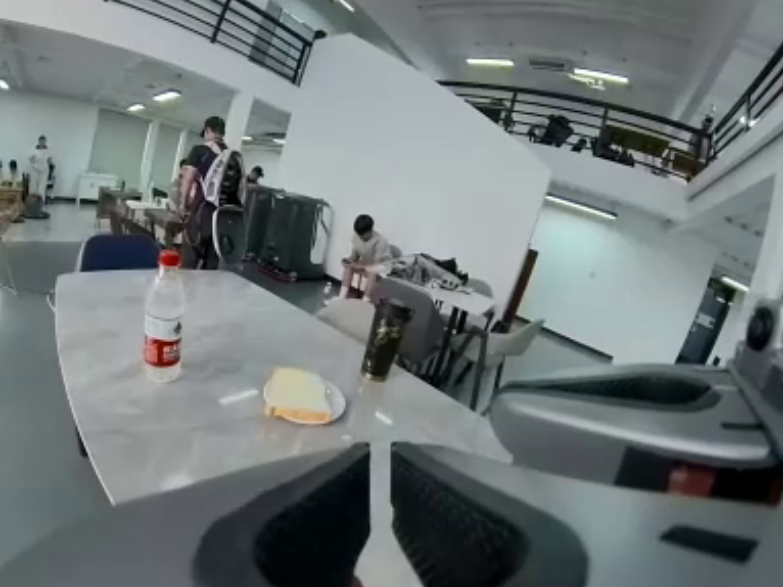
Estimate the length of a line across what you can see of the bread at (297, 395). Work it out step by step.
True span ≈ 11.1 cm
Edges: (264, 395), (326, 395)
Span in the image = 326 - 264 = 62 px
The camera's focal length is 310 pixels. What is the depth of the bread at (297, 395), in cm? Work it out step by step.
Distance from the camera = focal length * true span / span in the image = 310 * 11.1 / 62 = 55.5 cm
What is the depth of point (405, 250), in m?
3.404
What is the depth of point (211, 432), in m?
0.405
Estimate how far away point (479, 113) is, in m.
2.894
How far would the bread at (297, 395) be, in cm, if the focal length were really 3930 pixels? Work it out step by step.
Distance from the camera = focal length * true span / span in the image = 3930 * 11.1 / 62 = 703.6 cm
